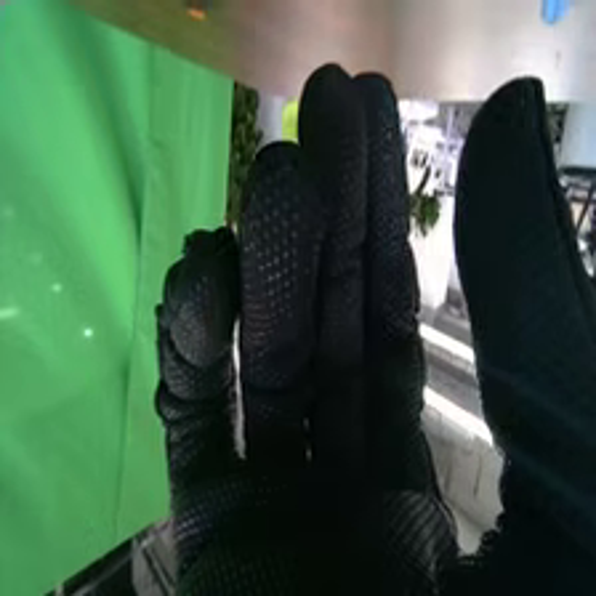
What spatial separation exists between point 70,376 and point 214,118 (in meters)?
0.807

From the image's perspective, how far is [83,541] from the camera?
112.4cm

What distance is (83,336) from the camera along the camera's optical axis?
1.043 metres

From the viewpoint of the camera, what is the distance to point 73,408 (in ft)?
3.416

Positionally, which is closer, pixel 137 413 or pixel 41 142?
pixel 41 142

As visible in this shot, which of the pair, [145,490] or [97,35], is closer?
[97,35]

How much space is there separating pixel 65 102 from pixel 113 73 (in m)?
0.162

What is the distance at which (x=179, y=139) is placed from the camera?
1.236m

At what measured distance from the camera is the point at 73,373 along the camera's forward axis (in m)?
1.028

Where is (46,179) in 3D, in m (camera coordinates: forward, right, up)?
(0.903, -0.771, 0.199)

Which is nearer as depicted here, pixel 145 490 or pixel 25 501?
pixel 25 501

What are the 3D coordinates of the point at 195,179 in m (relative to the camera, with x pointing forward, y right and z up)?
(1.324, -0.465, 0.290)

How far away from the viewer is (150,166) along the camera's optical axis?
1147mm

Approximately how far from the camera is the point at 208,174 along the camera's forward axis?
4.536 feet

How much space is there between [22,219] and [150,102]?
45.8 centimetres

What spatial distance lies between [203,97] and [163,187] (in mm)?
294

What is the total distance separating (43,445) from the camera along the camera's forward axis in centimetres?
98.1

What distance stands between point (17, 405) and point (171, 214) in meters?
0.605

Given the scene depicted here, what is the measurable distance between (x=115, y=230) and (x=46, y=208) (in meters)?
0.205

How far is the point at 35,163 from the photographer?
87.7 centimetres

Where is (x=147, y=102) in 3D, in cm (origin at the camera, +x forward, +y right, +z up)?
(113.0, -58.0, 41.3)
